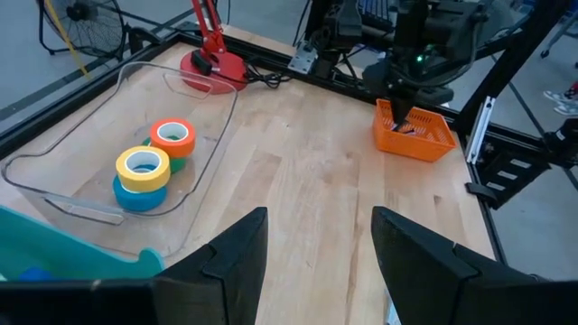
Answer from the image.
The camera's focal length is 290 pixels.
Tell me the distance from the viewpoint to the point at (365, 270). Approximately 39.1 cm.
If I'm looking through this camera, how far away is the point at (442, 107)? That's 73.9 cm.
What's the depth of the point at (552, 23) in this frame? Maybe 52.8 cm.
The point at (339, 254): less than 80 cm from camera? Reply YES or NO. YES
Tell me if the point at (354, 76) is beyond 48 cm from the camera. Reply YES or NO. YES
